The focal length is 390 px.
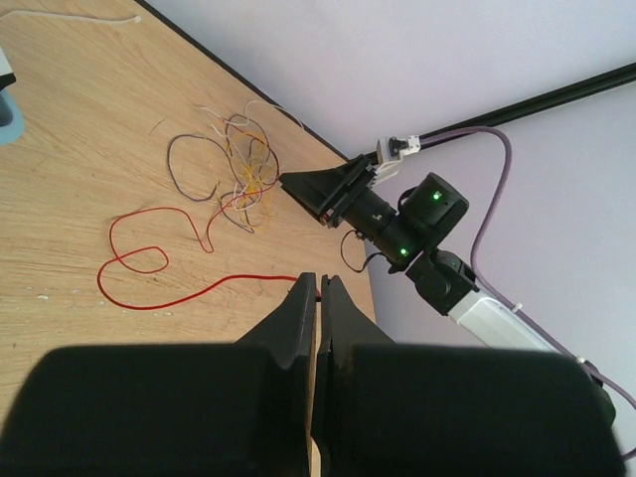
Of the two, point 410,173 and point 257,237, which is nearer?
point 257,237

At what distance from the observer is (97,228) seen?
0.387 m

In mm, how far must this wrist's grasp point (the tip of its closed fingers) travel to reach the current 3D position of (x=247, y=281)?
436

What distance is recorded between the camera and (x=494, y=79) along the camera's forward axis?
0.820m

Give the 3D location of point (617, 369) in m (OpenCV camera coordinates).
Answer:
(0.591, 0.256, 0.760)

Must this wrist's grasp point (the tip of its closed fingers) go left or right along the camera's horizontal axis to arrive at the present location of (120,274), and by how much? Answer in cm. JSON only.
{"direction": "left", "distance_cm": 19.7}

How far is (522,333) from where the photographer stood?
1.537ft

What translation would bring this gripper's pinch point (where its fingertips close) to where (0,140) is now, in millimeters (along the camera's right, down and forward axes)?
(-204, -83, 105)

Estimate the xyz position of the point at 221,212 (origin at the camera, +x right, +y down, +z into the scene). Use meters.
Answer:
(-0.139, -0.039, 0.556)

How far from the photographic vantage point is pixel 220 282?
0.521 metres

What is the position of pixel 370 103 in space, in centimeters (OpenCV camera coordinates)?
(11.5, -30.2, 86.4)

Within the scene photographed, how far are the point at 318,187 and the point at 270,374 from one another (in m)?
0.494

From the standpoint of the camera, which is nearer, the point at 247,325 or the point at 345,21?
the point at 247,325

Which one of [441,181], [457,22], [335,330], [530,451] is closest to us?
[530,451]

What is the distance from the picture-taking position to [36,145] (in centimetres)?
35.2

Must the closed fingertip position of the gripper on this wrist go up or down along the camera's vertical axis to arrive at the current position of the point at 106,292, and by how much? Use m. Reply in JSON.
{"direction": "down", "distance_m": 0.034}

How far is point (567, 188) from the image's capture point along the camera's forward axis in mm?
854

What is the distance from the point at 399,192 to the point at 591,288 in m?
0.492

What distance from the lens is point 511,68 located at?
79.3cm

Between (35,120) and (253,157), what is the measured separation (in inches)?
13.37

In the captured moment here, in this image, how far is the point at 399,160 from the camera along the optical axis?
54.0cm

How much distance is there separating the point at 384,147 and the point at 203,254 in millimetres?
288

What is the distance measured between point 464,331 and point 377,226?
1.758 feet

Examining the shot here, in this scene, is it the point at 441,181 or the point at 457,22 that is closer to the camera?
the point at 441,181

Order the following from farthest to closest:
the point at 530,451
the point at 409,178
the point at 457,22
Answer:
the point at 409,178, the point at 457,22, the point at 530,451

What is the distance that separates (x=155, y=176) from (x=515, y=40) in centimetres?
68.2

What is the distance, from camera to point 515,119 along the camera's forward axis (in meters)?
0.933
